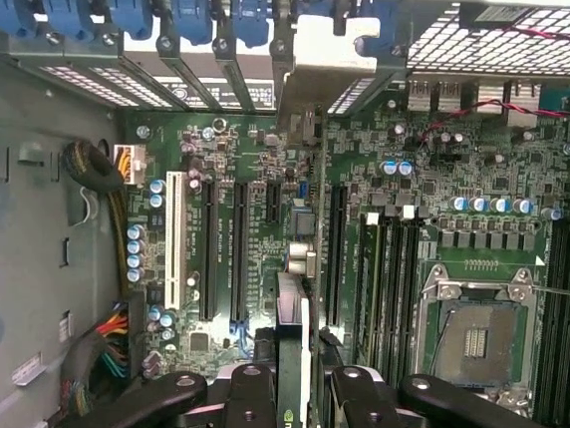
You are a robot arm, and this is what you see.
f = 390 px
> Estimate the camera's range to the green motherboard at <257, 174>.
252 millimeters
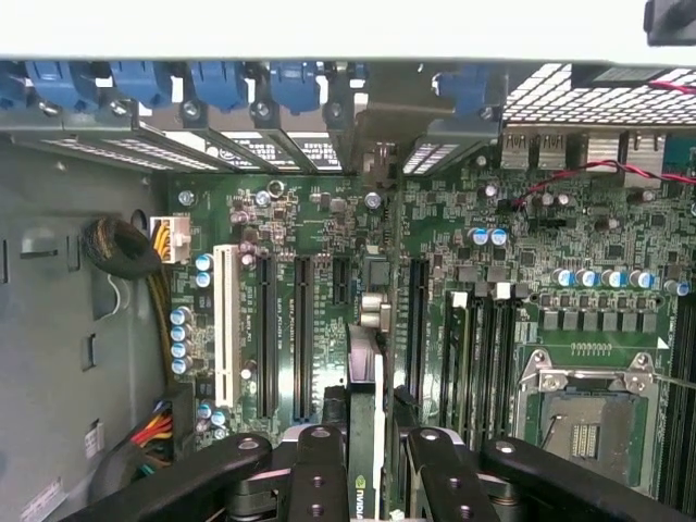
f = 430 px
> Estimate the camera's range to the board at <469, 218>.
227 millimeters
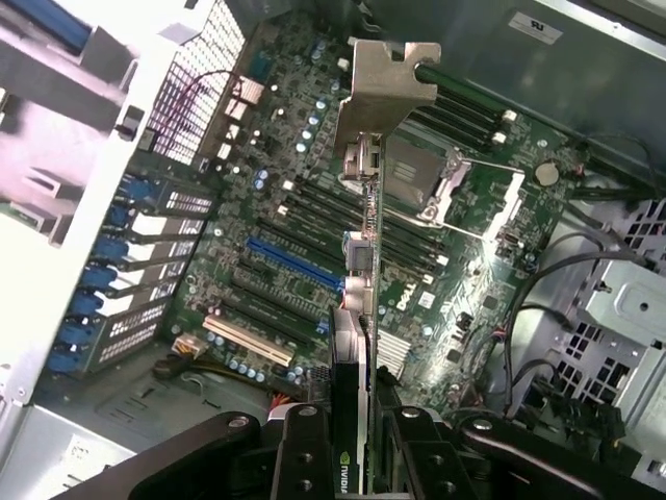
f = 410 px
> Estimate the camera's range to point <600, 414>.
286 millimeters
